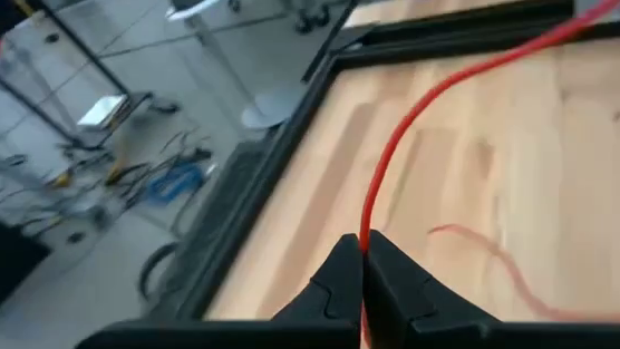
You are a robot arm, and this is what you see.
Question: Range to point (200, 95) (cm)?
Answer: 252.0 centimeters

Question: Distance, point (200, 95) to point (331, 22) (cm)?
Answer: 100.7 centimeters

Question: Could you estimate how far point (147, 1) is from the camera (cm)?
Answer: 424.0 centimeters

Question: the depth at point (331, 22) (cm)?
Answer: 238.0 centimeters

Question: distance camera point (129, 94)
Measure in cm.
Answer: 261.2 centimeters

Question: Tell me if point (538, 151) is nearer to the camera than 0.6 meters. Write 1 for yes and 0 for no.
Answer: 1

